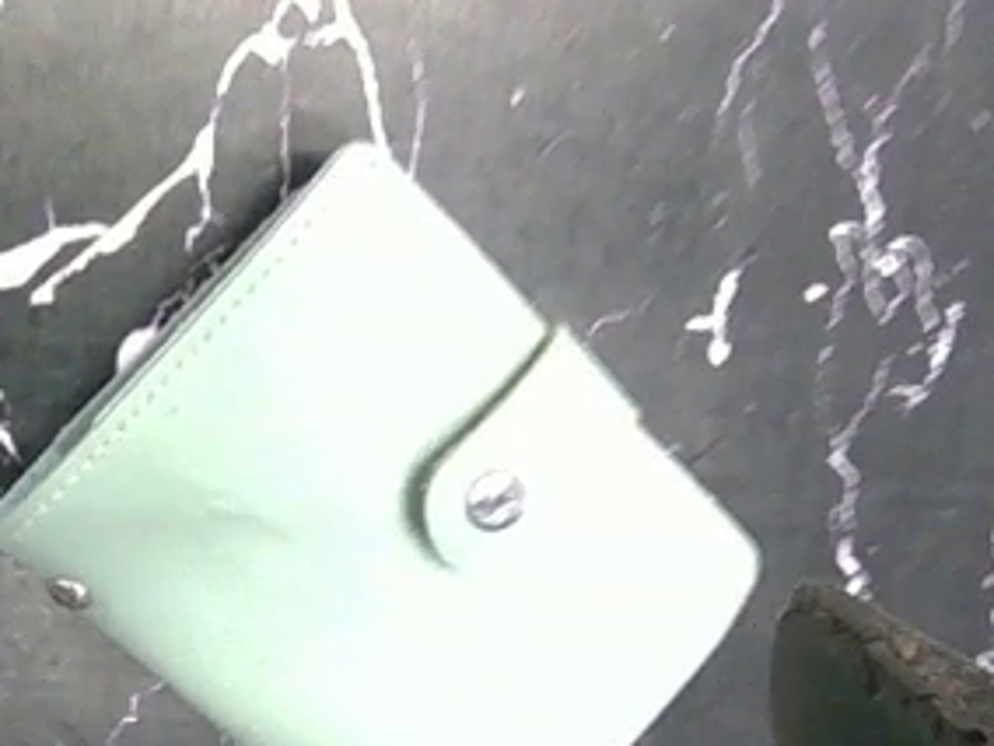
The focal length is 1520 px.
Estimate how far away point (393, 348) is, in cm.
22.8
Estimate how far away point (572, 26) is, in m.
0.24
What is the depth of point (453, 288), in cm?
23.0
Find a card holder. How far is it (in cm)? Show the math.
Location: (365, 520)
Edge pixels: (219, 723), (581, 348)
Span in the image = √((581 - 219)² + (723 - 348)²) = 521 px
Actual span ≈ 8.2 cm
Distance from the camera = focal length × actual span / span in the image = 1520 × 8.2 / 521 = 23.9 cm
